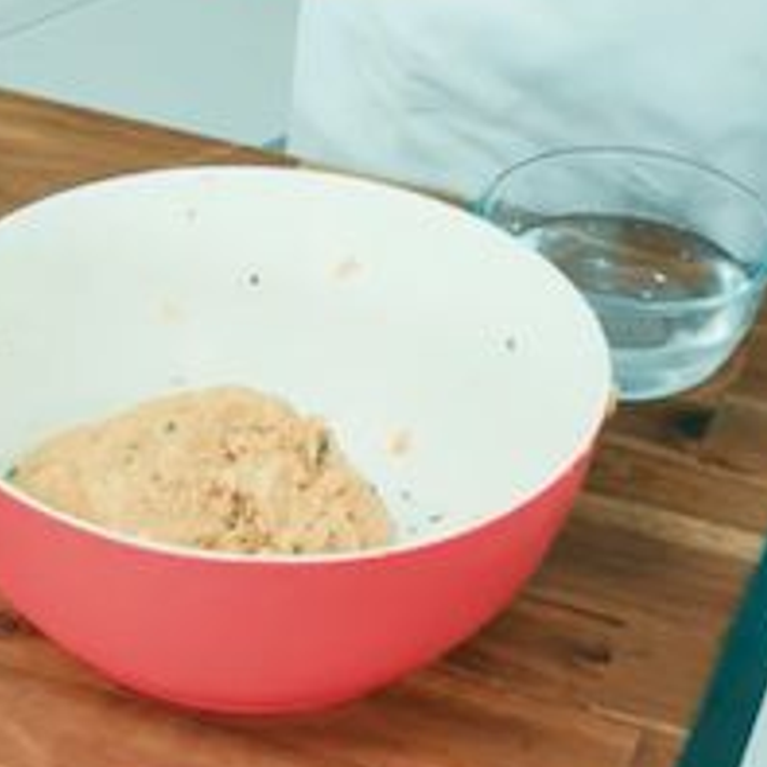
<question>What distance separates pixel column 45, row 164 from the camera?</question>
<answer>The z-distance from the camera to pixel column 45, row 164 is 5.2 ft.</answer>
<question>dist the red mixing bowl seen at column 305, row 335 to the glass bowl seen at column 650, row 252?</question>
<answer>The 3D distance between the red mixing bowl seen at column 305, row 335 and the glass bowl seen at column 650, row 252 comes to 0.6 ft.</answer>
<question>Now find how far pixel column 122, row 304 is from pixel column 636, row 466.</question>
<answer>The real-world distance between pixel column 636, row 466 and pixel column 122, row 304 is approximately 0.7 ft.</answer>
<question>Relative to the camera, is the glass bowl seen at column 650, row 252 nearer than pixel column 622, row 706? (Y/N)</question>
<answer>N</answer>
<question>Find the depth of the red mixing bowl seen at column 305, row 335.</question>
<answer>The estimated depth of the red mixing bowl seen at column 305, row 335 from the camera is 4.8 ft.</answer>
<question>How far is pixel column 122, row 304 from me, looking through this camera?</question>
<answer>Relative to the camera, pixel column 122, row 304 sits at a depth of 4.7 ft.</answer>
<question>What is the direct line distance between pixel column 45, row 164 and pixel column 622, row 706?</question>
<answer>Measured point to point, pixel column 45, row 164 and pixel column 622, row 706 are 1.3 ft apart.</answer>
